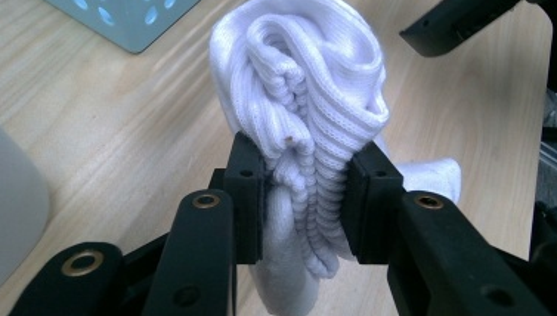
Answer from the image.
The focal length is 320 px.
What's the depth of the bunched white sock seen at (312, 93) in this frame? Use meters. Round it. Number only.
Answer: 0.09
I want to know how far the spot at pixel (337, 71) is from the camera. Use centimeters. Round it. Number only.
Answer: 9
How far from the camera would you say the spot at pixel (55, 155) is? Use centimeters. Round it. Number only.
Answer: 14
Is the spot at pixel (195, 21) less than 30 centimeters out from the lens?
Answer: Yes.
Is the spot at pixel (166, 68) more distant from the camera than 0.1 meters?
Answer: Yes.
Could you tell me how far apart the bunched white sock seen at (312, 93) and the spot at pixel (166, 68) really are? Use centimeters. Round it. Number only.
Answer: 12
